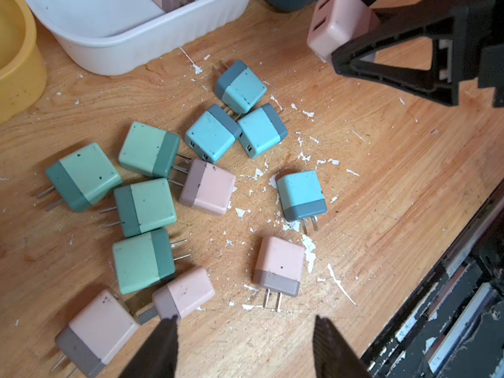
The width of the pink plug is 27 millimeters.
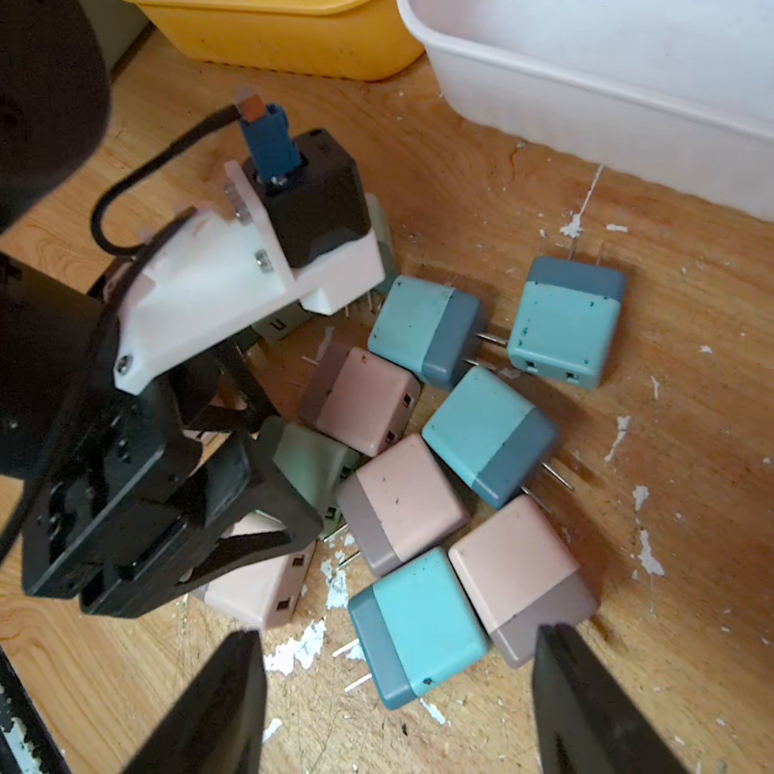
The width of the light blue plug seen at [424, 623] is 44 millimeters.
